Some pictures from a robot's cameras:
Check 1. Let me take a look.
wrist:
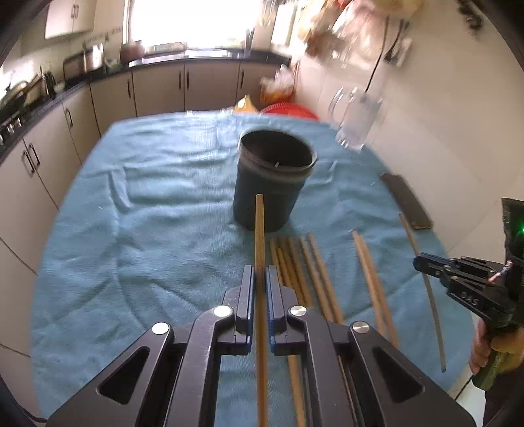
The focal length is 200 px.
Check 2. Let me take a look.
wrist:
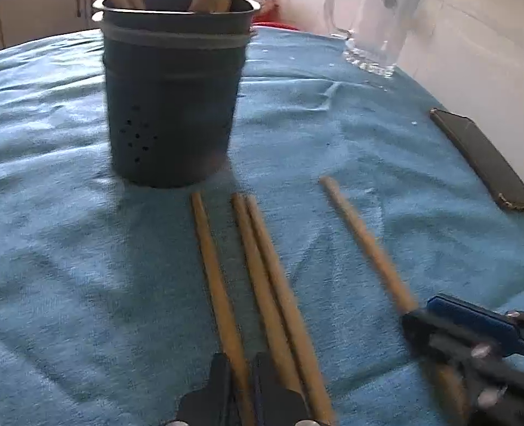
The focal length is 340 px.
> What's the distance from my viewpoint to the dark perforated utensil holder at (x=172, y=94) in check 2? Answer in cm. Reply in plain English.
About 14.5 centimetres.
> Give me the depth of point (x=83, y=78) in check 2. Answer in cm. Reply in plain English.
27.5 centimetres or so.
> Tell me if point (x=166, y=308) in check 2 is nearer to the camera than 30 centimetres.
yes
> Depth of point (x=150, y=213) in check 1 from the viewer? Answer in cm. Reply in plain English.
About 23.6 centimetres from the camera.
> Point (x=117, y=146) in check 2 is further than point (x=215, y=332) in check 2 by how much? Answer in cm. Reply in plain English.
3.9 centimetres behind.
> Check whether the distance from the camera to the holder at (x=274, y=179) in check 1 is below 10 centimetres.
no
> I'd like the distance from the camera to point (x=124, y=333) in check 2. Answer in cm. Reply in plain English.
It's 12.4 centimetres away.
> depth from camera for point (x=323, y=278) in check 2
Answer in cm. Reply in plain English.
Point (x=323, y=278) in check 2 sits about 16.4 centimetres away.
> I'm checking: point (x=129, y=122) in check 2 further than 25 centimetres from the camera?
no
